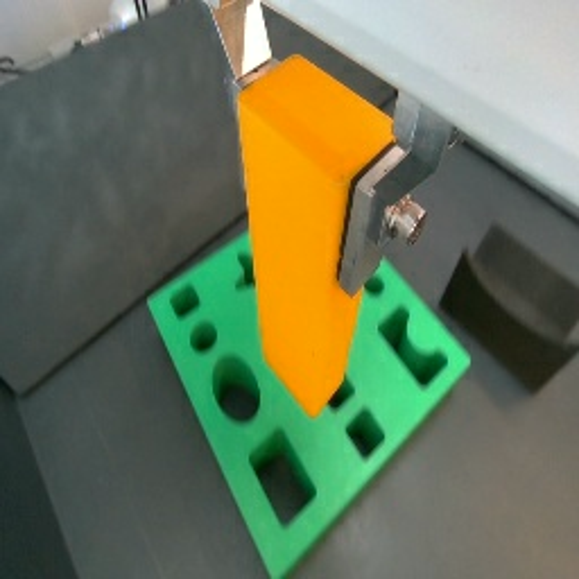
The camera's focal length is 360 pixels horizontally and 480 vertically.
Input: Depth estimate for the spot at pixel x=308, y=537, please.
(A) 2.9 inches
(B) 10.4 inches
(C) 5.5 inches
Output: B
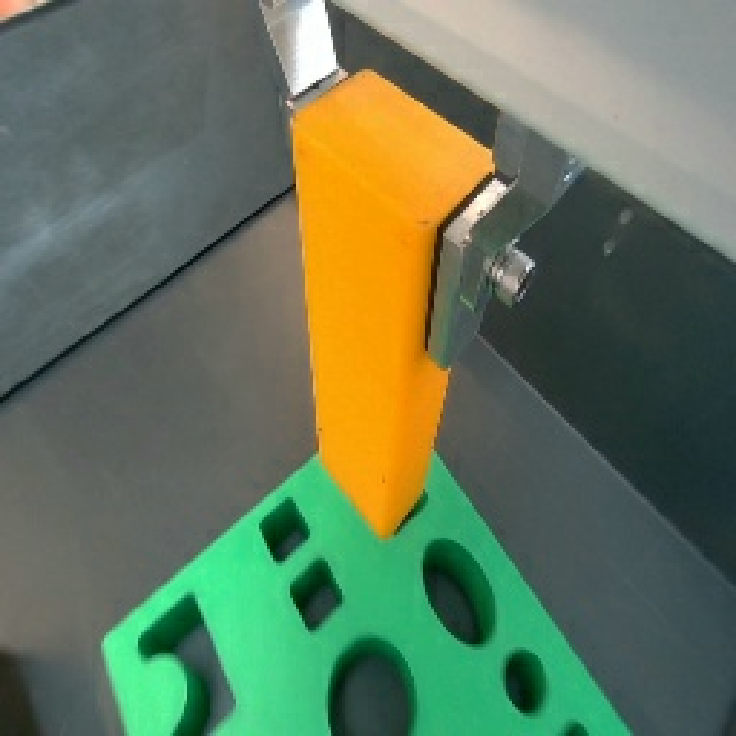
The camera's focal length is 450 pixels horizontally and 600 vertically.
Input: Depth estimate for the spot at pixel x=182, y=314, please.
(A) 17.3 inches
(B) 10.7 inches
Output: A
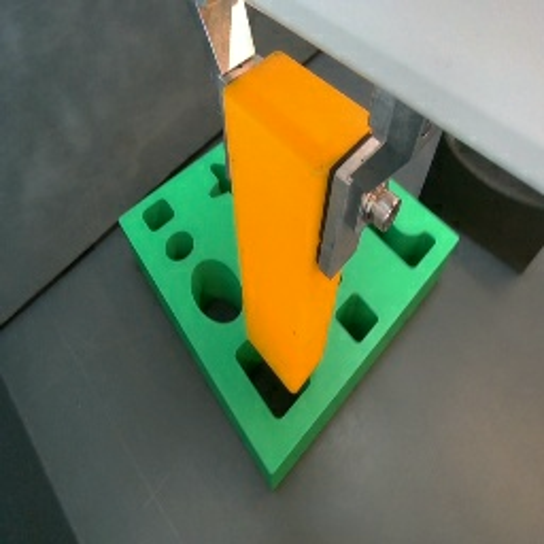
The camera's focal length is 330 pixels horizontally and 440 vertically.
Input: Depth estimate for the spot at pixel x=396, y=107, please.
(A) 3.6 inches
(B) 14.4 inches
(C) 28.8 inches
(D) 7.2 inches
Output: A
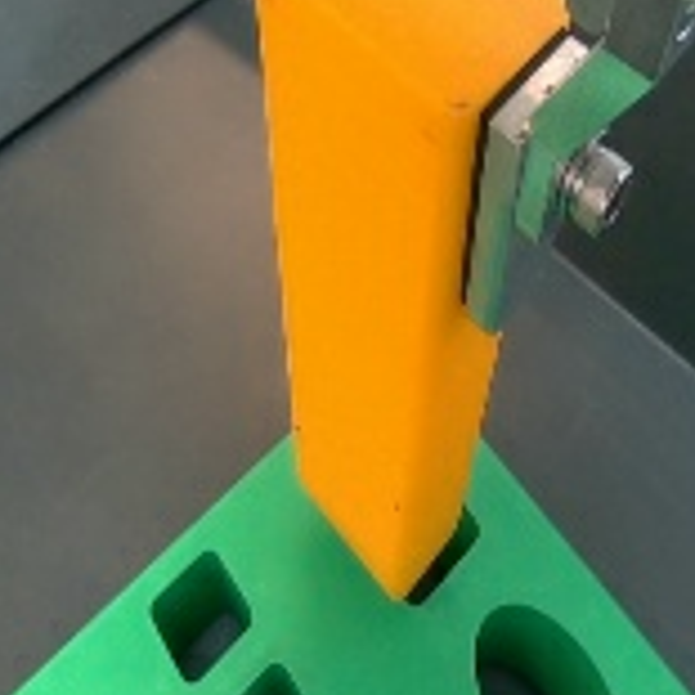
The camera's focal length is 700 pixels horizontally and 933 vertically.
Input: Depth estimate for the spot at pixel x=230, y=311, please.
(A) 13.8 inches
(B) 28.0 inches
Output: A
